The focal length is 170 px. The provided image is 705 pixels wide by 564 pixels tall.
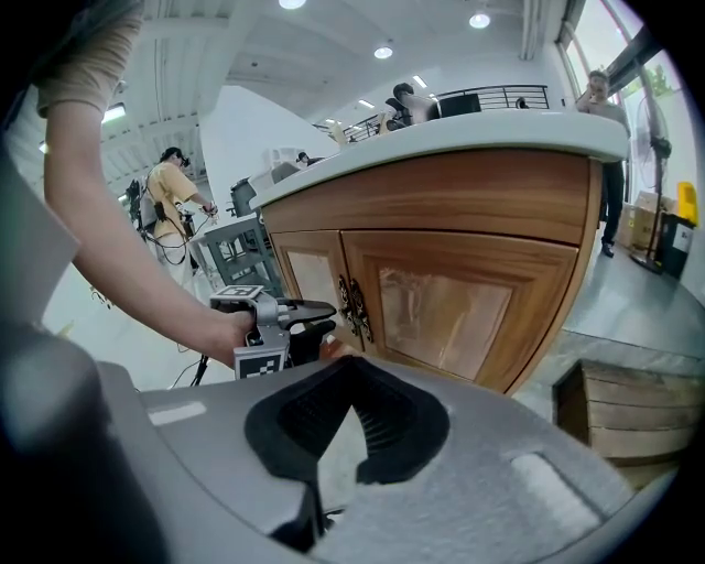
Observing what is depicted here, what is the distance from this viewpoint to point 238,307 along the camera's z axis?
0.652ft

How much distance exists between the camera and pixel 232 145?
192.5 cm

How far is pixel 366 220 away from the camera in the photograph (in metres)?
0.21

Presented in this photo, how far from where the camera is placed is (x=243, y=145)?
208.4cm

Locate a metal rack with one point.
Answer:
(238, 248)

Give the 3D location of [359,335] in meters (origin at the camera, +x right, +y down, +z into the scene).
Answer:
(0.027, 0.111, 0.342)

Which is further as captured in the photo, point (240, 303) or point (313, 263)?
point (313, 263)

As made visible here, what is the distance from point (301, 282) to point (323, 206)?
0.736 ft

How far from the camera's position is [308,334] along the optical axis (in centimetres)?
25.0

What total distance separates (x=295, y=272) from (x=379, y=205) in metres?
0.29

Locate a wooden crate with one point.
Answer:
(617, 408)

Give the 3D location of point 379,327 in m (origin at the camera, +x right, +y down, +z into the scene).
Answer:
(0.060, 0.081, 0.292)

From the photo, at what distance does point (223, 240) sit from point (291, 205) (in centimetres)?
96.4

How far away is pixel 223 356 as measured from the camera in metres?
0.15

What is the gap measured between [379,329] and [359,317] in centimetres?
4.4

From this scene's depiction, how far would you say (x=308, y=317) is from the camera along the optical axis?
0.24 m

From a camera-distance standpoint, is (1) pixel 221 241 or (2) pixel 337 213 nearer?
(2) pixel 337 213

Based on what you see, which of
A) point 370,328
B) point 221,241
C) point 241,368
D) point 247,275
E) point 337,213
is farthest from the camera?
point 247,275

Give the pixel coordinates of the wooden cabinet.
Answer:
[464, 313]

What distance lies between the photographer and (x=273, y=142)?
8.171 ft
